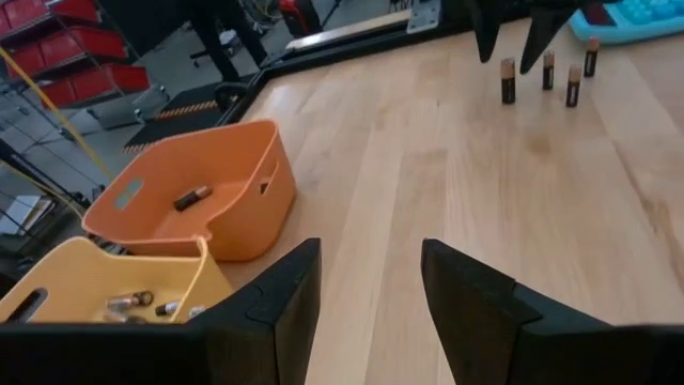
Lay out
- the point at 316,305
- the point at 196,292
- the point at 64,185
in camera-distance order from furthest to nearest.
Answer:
the point at 64,185
the point at 196,292
the point at 316,305

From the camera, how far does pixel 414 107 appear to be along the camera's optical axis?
1.440 feet

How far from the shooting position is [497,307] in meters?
0.066

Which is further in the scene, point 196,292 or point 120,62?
point 120,62

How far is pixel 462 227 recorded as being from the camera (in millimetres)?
288

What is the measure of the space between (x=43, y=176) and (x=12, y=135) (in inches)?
59.52

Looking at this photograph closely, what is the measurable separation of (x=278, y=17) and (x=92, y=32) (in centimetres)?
212.8

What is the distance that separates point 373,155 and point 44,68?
14.009 feet

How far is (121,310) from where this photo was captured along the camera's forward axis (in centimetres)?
33.6

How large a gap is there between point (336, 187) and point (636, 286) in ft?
0.858

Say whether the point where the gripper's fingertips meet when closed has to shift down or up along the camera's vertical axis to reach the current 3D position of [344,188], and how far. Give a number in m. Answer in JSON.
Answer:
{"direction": "up", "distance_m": 0.027}

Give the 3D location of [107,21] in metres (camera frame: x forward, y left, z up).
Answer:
(3.280, 2.277, 1.674)

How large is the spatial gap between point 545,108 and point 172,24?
528.1 centimetres

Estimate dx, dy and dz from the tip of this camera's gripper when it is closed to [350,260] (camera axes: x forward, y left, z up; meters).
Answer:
(0.193, 0.006, -0.036)

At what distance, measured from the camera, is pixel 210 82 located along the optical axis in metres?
3.596

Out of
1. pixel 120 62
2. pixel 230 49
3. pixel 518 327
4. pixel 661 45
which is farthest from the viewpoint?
pixel 230 49

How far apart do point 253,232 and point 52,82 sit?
4.358 meters

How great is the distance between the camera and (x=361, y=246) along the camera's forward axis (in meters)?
0.309

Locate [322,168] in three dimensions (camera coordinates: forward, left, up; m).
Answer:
(0.412, 0.027, 0.033)

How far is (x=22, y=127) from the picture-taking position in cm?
382.8

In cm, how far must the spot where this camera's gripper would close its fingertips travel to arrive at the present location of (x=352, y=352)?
16.3

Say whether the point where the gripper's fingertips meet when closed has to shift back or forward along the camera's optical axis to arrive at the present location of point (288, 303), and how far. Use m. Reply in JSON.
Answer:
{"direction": "back", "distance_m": 0.044}

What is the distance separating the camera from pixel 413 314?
0.249m

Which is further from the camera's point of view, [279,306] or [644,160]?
[644,160]

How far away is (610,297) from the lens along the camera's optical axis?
0.213m

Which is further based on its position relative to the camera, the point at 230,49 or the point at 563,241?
the point at 230,49

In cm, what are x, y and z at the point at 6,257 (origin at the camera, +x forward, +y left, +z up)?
(210.7, 207.7, -37.2)
